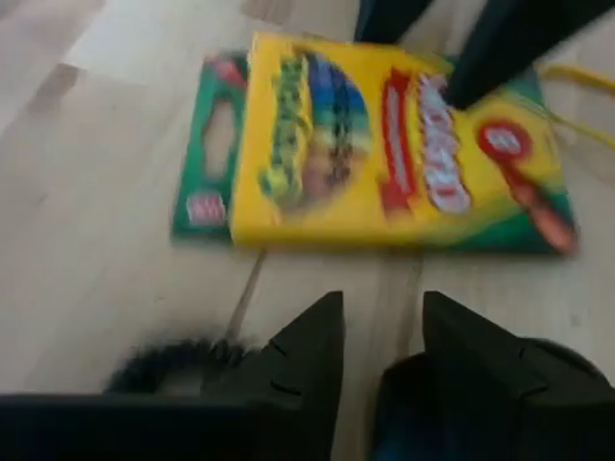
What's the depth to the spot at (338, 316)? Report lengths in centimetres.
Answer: Somewhere near 9 centimetres.
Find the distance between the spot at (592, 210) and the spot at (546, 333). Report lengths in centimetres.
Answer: Around 4 centimetres, point to point.
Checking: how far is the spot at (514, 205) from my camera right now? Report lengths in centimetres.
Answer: The depth is 11 centimetres.
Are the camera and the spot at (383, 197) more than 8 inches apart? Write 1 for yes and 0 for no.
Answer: 0
